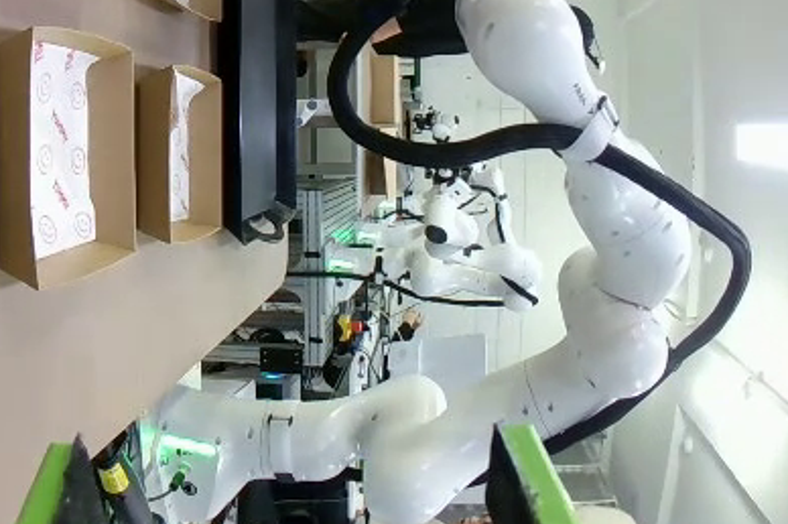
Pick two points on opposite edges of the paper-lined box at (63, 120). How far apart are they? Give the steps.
Real size ~ 15.9 cm
Opposite edges: (63, 29), (63, 283)
Size in the image = 283 - 29 = 254 px
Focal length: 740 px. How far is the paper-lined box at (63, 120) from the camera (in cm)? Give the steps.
Depth = focal length * real size / size in the image = 740 * 15.9 / 254 = 46.3 cm
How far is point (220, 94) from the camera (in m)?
0.74
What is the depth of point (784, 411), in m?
2.72
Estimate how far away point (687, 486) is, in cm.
371.4
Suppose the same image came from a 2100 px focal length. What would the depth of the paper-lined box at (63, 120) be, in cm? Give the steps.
Depth = focal length * real size / size in the image = 2100 * 15.9 / 254 = 131.5 cm
